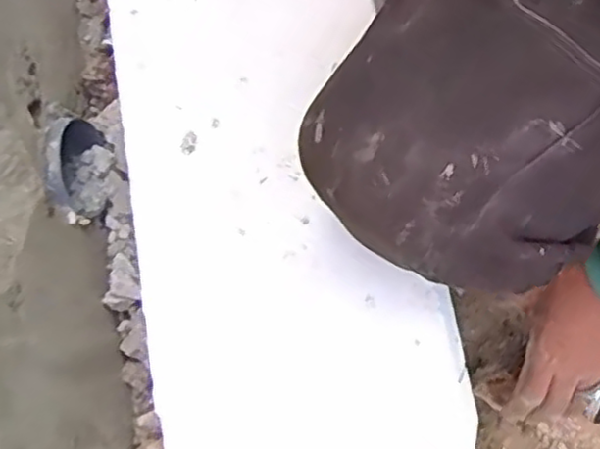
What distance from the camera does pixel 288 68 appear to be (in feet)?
1.642

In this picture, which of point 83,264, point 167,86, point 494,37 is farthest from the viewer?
point 83,264

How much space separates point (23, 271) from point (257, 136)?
0.725 feet

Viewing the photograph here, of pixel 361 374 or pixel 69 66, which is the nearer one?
pixel 361 374

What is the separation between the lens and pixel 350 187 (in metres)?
0.352

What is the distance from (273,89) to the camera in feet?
1.649

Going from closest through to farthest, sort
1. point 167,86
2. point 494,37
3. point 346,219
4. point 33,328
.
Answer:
point 494,37, point 346,219, point 167,86, point 33,328

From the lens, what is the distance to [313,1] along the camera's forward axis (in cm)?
50.1

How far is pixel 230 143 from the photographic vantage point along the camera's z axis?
504 millimetres

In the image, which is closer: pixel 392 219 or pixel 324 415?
pixel 392 219

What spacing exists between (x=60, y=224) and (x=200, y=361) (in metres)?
0.229

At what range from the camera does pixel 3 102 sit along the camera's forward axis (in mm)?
593

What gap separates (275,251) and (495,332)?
0.887ft

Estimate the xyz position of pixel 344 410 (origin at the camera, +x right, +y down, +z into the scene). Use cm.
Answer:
(3.2, 11.8, 46.7)

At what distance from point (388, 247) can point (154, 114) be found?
9.17 inches

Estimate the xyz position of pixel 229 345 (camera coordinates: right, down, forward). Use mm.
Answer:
(-42, 78, 487)

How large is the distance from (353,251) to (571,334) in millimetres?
184

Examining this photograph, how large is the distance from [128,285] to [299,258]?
26.3 centimetres

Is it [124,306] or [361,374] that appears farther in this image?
[124,306]

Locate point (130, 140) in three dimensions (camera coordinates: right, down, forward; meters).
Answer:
(-0.117, -0.063, 0.516)

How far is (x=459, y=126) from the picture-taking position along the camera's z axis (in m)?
0.317

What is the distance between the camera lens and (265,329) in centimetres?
48.2

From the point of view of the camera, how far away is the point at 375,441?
1.505ft
